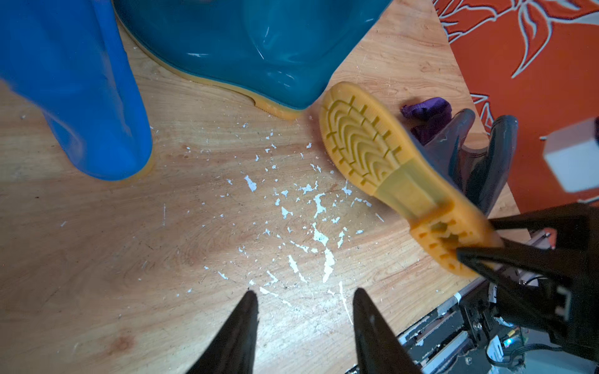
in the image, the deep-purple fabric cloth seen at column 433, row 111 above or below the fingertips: Above.
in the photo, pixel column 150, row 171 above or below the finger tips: Above.
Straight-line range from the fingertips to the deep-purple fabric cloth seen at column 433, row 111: 17.4 inches.
